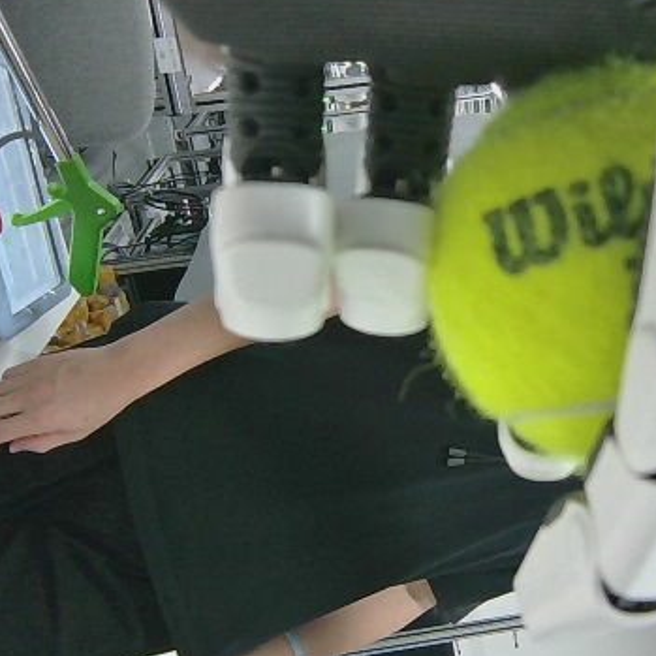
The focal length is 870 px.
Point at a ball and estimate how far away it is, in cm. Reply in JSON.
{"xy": [585, 256], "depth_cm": 10.4}
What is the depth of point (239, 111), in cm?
12.5
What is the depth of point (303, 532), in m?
0.95
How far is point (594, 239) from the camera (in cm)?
10.4
